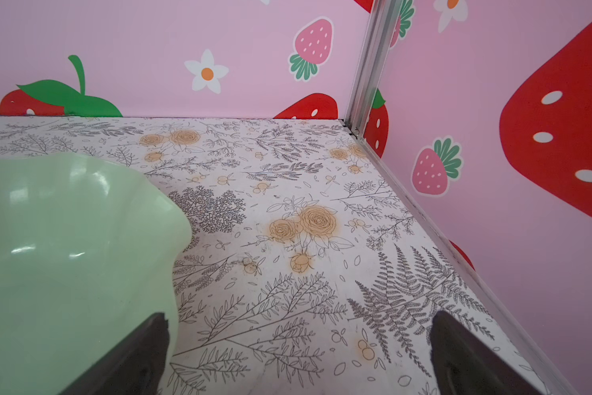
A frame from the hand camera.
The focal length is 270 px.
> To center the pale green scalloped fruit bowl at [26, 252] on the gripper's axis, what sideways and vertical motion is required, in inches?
Left 8 in, down 2 in.
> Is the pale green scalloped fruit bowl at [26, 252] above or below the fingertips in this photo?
Above.
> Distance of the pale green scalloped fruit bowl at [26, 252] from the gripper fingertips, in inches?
9 in.
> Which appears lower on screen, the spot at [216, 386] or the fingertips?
The spot at [216, 386].
